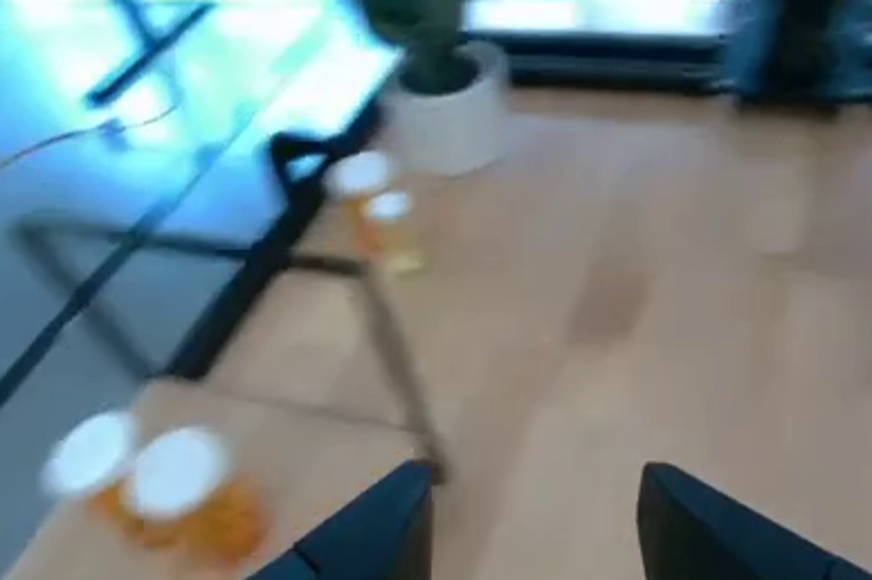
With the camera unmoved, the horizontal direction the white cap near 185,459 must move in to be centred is right.
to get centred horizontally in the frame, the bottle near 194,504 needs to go right.
